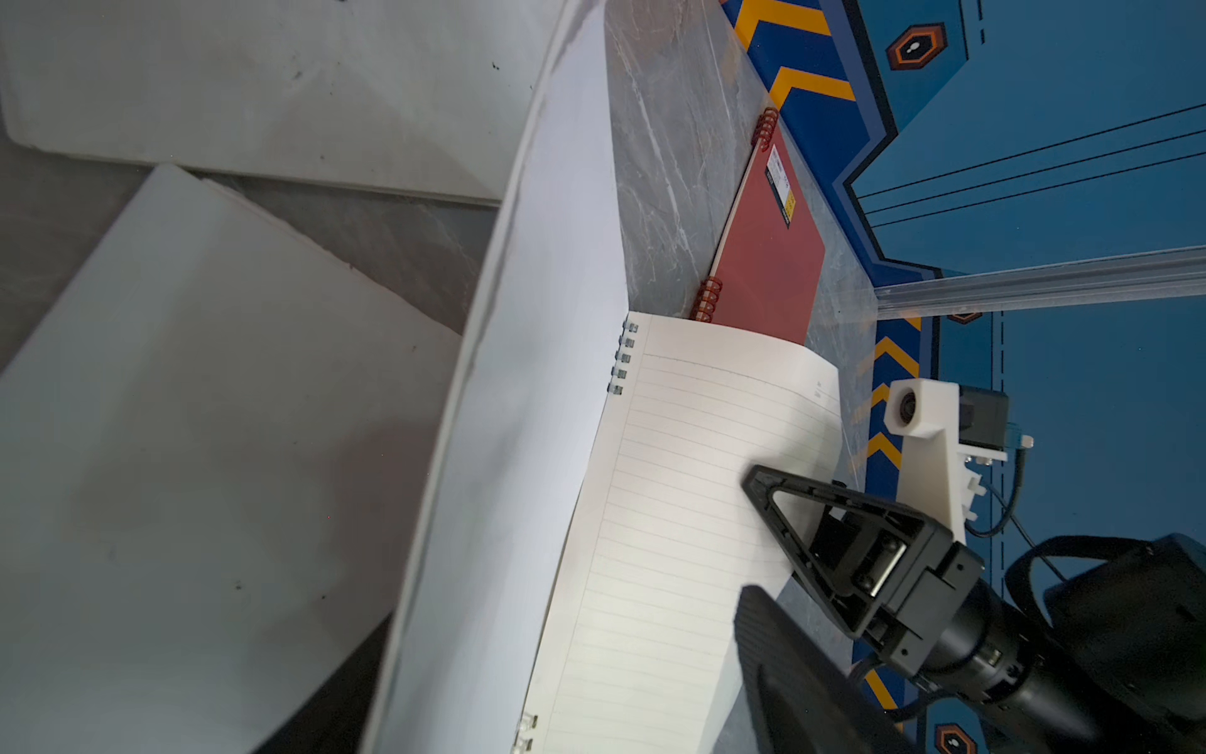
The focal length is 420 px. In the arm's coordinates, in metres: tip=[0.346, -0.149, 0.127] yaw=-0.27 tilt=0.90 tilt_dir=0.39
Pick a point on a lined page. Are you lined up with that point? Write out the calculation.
Lined page: at (722, 401)
Going straight down, the gripper lands at: (401, 510)
Offset right in the image ≈ 0.162 m
Offset up in the image ≈ 0.038 m
Image right, in the arm's axes = (cos(yaw), sin(yaw)) = (cos(-0.27), sin(-0.27)) = (0.964, -0.267)
Image up, in the arm's axes = (-sin(yaw), cos(yaw)) = (0.267, 0.964)
Move = offset right · image right + offset up · image up = 0.162 · (0.964, -0.267) + 0.038 · (0.267, 0.964) = (0.166, -0.007) m
New position = tip + move = (0.346, -0.149) + (0.166, -0.007) = (0.512, -0.156) m
Length of the move = √(0.166² + (-0.007)²) = 0.166 m
Lined up (within 0.02 m)? 0.166 ≥ 0.02, so no
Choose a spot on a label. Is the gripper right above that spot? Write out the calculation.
Label: at (776, 174)
Going straight down, the gripper lands at: (401, 510)
Offset right in the image ≈ 0.356 m
Offset up in the image ≈ 0.245 m
Image right, in the arm's axes = (cos(yaw), sin(yaw)) = (cos(-0.27), sin(-0.27)) = (0.964, -0.267)
Image up, in the arm's axes = (-sin(yaw), cos(yaw)) = (0.267, 0.964)
Move = offset right · image right + offset up · image up = 0.356 · (0.964, -0.267) + 0.245 · (0.267, 0.964) = (0.409, 0.141) m
New position = tip + move = (0.346, -0.149) + (0.409, 0.141) = (0.755, -0.008) m
Length of the move = √(0.409² + 0.141²) = 0.433 m
Lined up (within 0.02 m)? 0.433 ≥ 0.02, so no
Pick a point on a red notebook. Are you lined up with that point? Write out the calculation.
Red notebook: at (760, 286)
Going straight down, the gripper lands at: (401, 510)
Offset right in the image ≈ 0.321 m
Offset up in the image ≈ 0.134 m
Image right, in the arm's axes = (cos(yaw), sin(yaw)) = (cos(-0.27), sin(-0.27)) = (0.964, -0.267)
Image up, in the arm's axes = (-sin(yaw), cos(yaw)) = (0.267, 0.964)
Move = offset right · image right + offset up · image up = 0.321 · (0.964, -0.267) + 0.134 · (0.267, 0.964) = (0.345, 0.043) m
New position = tip + move = (0.346, -0.149) + (0.345, 0.043) = (0.691, -0.106) m
Length of the move = √(0.345² + 0.043²) = 0.348 m
Lined up (within 0.02 m)? 0.348 ≥ 0.02, so no
